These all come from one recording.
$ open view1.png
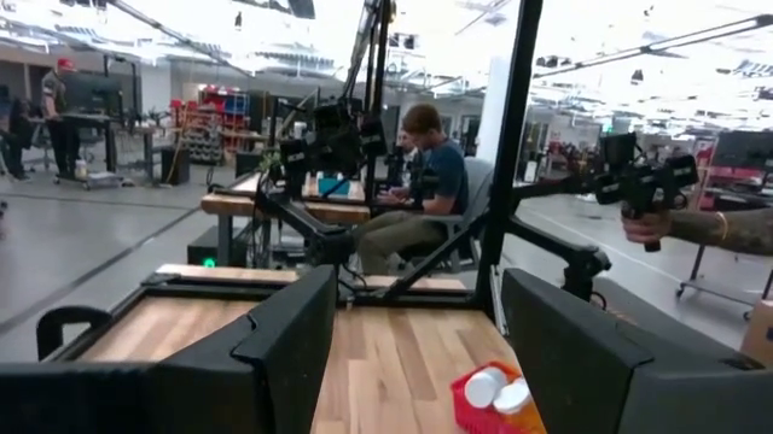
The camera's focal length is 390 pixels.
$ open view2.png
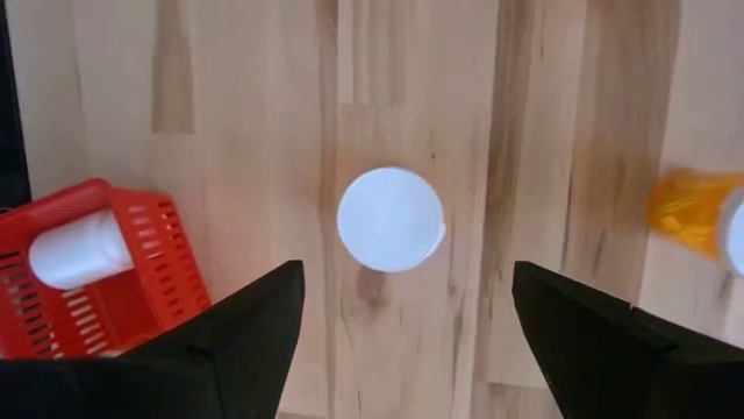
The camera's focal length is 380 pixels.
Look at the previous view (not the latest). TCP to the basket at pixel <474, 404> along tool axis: 279 millimetres
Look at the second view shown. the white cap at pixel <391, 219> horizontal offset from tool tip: left: 5 millimetres
